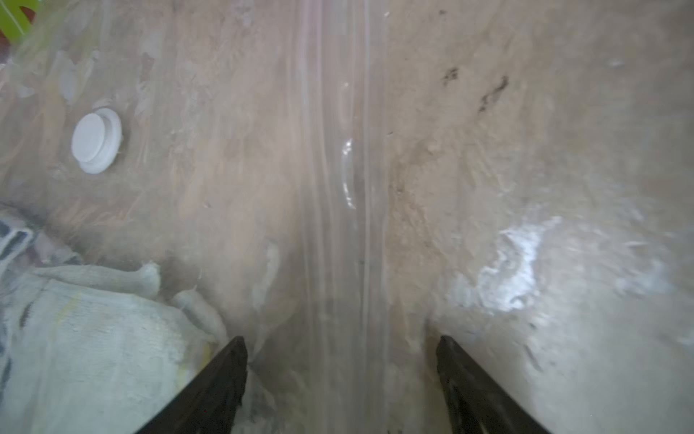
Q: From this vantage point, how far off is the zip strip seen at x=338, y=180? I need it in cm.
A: Around 13.2 cm.
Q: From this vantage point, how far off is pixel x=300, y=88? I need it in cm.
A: Around 15.0 cm.
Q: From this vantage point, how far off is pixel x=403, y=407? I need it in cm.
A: Around 10.7 cm.
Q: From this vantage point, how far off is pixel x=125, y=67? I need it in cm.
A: Around 22.7 cm.
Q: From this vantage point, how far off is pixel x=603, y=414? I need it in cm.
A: Around 8.4 cm.
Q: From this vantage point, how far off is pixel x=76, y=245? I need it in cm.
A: Around 21.8 cm.
